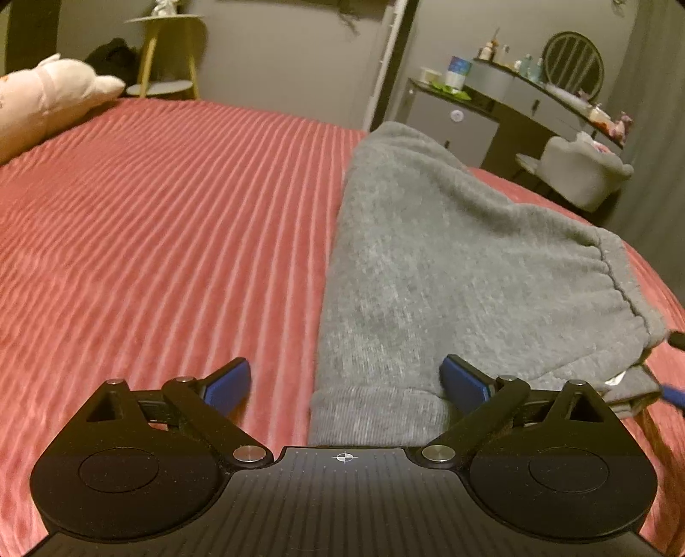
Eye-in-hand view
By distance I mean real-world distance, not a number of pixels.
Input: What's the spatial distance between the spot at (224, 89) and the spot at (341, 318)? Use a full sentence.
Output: Between the spot at (224, 89) and the spot at (341, 318), the distance is 2067 mm.
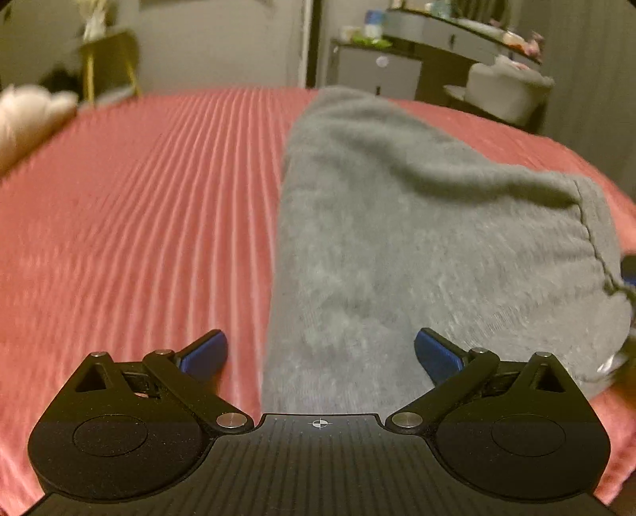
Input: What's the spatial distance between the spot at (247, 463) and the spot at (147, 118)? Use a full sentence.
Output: Between the spot at (247, 463) and the spot at (147, 118), the distance is 496 mm.
